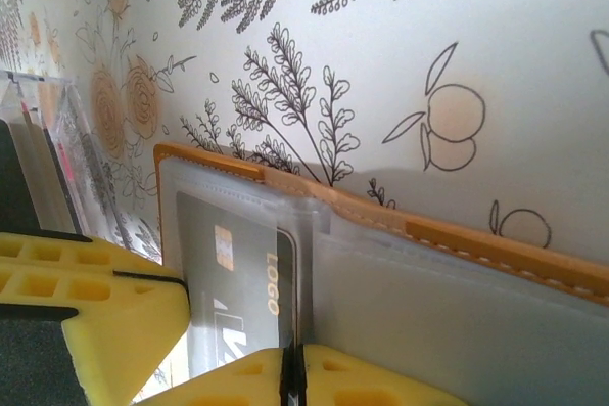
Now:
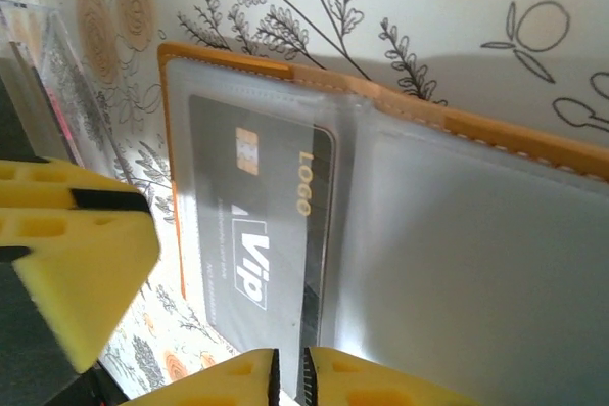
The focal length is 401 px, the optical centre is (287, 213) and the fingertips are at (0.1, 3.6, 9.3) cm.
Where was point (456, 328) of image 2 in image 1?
out of view
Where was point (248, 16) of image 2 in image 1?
[245, 138]
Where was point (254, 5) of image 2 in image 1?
[251, 130]
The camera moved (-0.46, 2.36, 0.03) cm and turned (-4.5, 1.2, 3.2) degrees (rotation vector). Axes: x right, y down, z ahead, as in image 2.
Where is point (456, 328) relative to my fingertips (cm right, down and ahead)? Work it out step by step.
Same point in image 1: out of view, so can't triangulate
Depth ≈ 7.5 cm
Right of the camera = (x - centre x) · depth / focal length = (456 - 287) · 7.5 / 401 = 3.2 cm
Down from the camera = (y - centre y) · depth / focal length = (328 - 213) · 7.5 / 401 = 2.2 cm
From the fingertips = (right, down, depth) - fingertips = (3.2, 2.2, 7.5) - (0.1, 3.6, 9.3) = (3.1, -1.4, -1.8) cm
Between the fingers? no
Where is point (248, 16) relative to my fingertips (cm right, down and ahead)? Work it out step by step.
Same point in image 1: (245, 138)
Lens distortion: small
Corrected for the turn = (245, 138) rotated by (4.5, -1.2, -3.2) degrees = (231, 107)
Disparity in y = 107 - 16 = 91 px
Pixels from centre = 107 - 213 = -106 px
Depth = (focal length · move down - pixels from centre · move ahead) / disparity = (401 · 2.36 - (-106) · 0.03) / 91 = (946.36 - (-3.18)) / 91 = 949.54 / 91 = 10.4 cm
Right of the camera = (x - centre x) · depth / focal length = (248 - 287) · 10.4 / 401 = -1.0 cm
Down from the camera = (y - centre y) · depth / focal length = (16 - 213) · 10.4 / 401 = -5.1 cm
From the fingertips = (right, down, depth) - fingertips = (-1.0, -5.1, 10.4) - (0.1, 3.6, 9.3) = (-1.1, -8.7, 1.1) cm
Between the fingers? no
